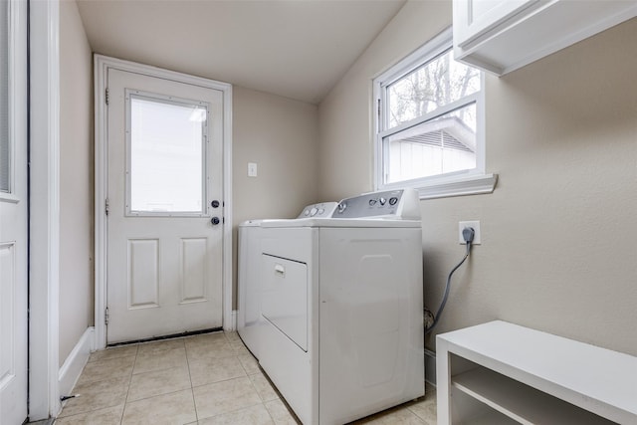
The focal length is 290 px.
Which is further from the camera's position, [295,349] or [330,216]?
[330,216]

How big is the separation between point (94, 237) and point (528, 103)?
256cm

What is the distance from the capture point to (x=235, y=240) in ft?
7.82

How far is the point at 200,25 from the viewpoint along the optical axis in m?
1.82

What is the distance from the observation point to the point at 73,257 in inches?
62.1

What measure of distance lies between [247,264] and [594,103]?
1.93m

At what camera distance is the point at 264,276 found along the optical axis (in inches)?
64.9

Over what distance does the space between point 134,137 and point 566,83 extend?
96.5 inches

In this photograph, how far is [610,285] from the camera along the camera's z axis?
0.95 metres

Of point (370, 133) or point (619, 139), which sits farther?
point (370, 133)

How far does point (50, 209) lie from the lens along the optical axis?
4.09 ft

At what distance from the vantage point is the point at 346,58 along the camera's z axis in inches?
85.4

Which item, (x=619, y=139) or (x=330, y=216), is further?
(x=330, y=216)

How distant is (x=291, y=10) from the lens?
178 centimetres

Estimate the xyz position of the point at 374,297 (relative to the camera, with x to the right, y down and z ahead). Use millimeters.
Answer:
(245, 368, 1274)

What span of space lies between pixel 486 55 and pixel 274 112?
5.86ft

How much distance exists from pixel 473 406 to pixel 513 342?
1.08 ft

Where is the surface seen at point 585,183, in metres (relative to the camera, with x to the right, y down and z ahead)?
(0.92, -0.10, 1.01)

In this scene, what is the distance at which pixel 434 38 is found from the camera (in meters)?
1.56

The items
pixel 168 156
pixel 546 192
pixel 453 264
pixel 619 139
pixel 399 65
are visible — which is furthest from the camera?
pixel 168 156

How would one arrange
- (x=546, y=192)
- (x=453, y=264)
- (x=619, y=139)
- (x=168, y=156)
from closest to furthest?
(x=619, y=139) → (x=546, y=192) → (x=453, y=264) → (x=168, y=156)

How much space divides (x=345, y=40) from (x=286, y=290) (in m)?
1.71

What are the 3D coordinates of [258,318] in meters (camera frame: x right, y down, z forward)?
(-0.36, 0.63, 1.75)
